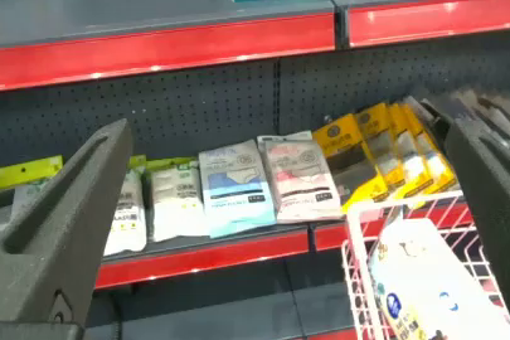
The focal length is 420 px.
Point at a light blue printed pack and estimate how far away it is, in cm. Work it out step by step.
Location: (238, 203)
Opposite edges: (203, 196), (265, 181)
Apparent size = √((265 - 203)² + (196 - 181)²) = 64 px
Real size ≈ 11.4 cm
Distance from the camera = focal length × real size / apparent size = 420 × 11.4 / 64 = 74.8 cm
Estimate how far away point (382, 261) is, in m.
0.462
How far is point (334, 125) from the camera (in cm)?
85.6
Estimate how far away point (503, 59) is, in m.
0.879
